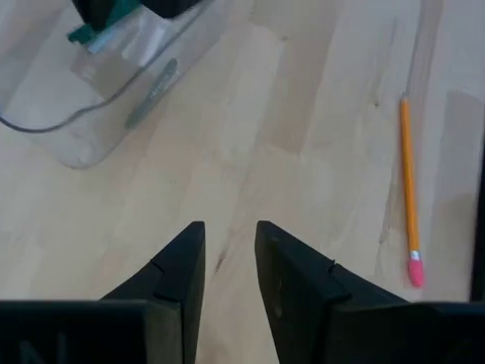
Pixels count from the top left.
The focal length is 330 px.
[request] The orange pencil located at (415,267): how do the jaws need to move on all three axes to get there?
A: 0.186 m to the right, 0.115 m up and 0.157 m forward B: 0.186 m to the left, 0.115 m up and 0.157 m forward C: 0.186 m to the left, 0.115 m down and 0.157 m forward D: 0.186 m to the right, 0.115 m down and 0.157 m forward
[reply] D: 0.186 m to the right, 0.115 m down and 0.157 m forward
